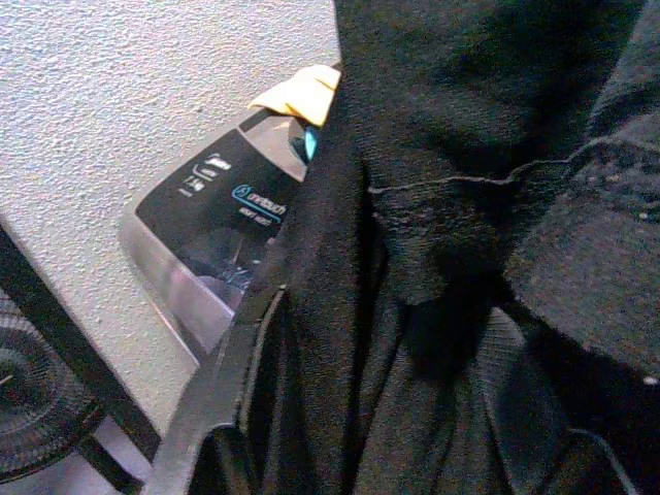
Find the real distance, not the image one, between point column 96, row 114 and point column 515, row 363.
about 0.404 meters
I'd like the distance from the camera to point column 600, row 457.
about 0.062 meters
Point column 97, row 86 is less than 0.2 meters from camera, true? (Y/N)
N
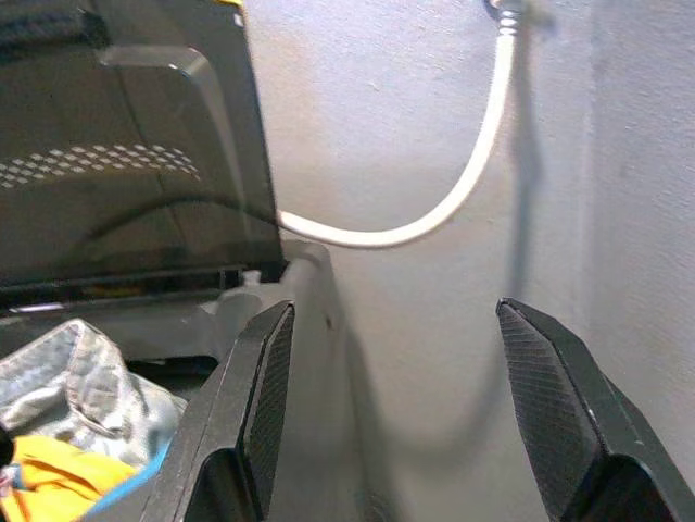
Find the real distance, not the image one, between point column 686, row 141 and point column 121, row 83.
about 0.515 meters
I'd like the distance from the camera to point column 582, row 372.
about 0.076 meters
Point column 2, row 420 is less than 0.6 meters from camera, true? (Y/N)
Y
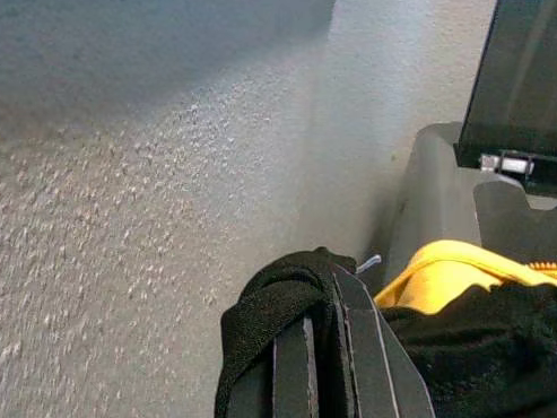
Find the real distance, not the image one, between point column 325, row 293 and point column 548, row 197.
about 0.413 meters
I'd like the distance from the camera to point column 394, row 417.
about 0.065 meters
Point column 303, row 159 is less than 0.2 meters from camera, true? (Y/N)
N
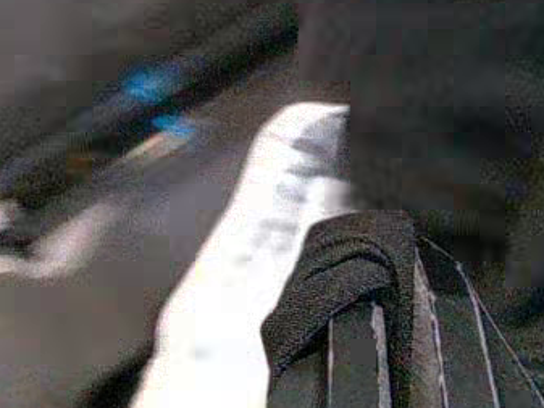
Find the real distance, not the image one, between point column 86, row 360 and point column 401, row 307.
about 0.246 meters
I'd like the distance from the camera to point column 154, row 173.
about 0.310 meters
Point column 118, row 366 is less than 0.5 meters from camera, true? (Y/N)
Y
